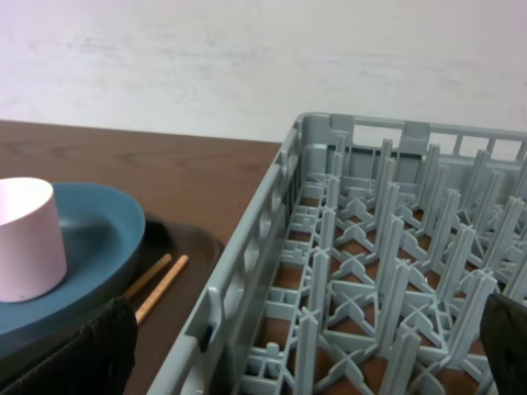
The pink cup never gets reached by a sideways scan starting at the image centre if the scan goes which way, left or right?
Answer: Right.
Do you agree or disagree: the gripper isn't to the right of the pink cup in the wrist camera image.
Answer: Disagree.
